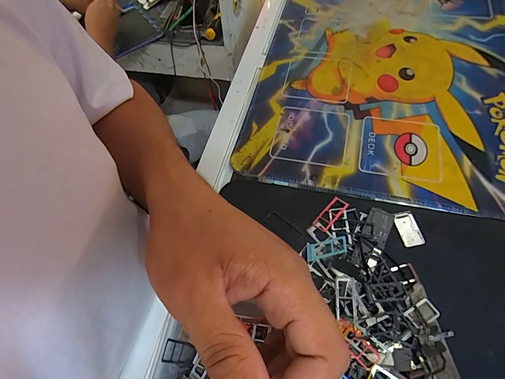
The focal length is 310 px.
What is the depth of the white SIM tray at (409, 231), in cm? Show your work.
Opposite edges: (400, 212), (416, 246)
Actual span ~ 3.3 cm
Apparent span = sqrt((416 - 400)**2 + (246 - 212)**2) = 38 px
Depth = focal length * actual span / apparent span = 310 * 3.3 / 38 = 26.9 cm
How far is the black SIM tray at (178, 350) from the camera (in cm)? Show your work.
Opposite edges: (163, 349), (195, 356)
Actual span ~ 2.3 cm
Apparent span = sqrt((195 - 163)**2 + (356 - 349)**2) = 33 px
Depth = focal length * actual span / apparent span = 310 * 2.3 / 33 = 21.6 cm
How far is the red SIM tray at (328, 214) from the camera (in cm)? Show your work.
Opposite edges: (343, 200), (317, 228)
Actual span ~ 3.5 cm
Apparent span = sqrt((343 - 317)**2 + (228 - 200)**2) = 38 px
Depth = focal length * actual span / apparent span = 310 * 3.5 / 38 = 28.6 cm
